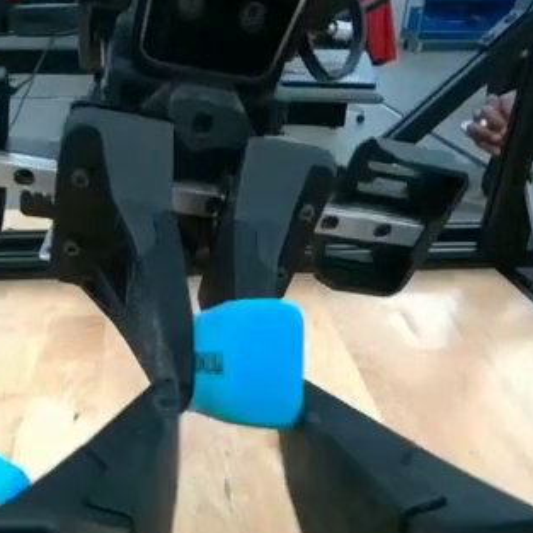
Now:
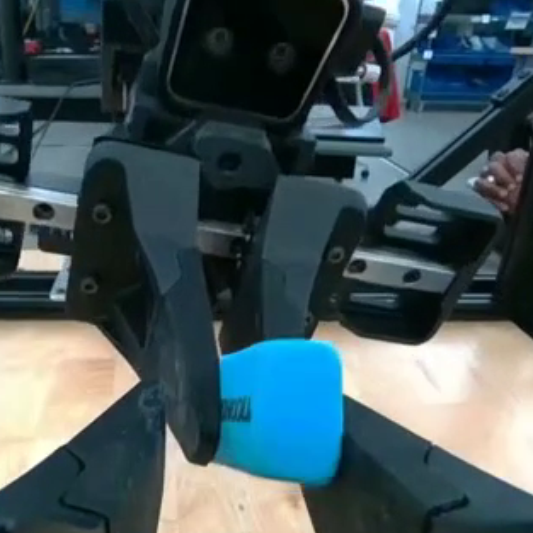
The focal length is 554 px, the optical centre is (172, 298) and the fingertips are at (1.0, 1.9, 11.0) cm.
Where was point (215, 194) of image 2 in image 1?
[191, 156]
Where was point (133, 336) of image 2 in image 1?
[115, 296]
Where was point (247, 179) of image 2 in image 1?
[221, 140]
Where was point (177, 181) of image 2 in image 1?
[152, 145]
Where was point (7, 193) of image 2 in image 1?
out of view
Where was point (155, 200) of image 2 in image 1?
[131, 164]
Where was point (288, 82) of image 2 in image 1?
[260, 42]
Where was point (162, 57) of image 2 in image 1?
[134, 19]
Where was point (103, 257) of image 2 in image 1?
[83, 221]
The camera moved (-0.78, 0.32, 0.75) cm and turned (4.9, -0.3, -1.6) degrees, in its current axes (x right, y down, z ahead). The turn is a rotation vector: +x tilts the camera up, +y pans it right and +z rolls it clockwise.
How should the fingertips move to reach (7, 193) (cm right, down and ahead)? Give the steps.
In image 1: out of view, so can't triangulate
Estimated depth ≈ 15.4 cm
Right of the camera = (x - centre x) · depth / focal length = (7 - 172) · 15.4 / 554 = -4.6 cm
Down from the camera = (y - centre y) · depth / focal length = (193 - 298) · 15.4 / 554 = -2.9 cm
Offset = (right, down, depth) - fingertips = (-4.6, -2.9, 15.4) - (1.0, 1.9, 11.0) = (-5.6, -4.8, 4.4) cm
Between the fingers? no
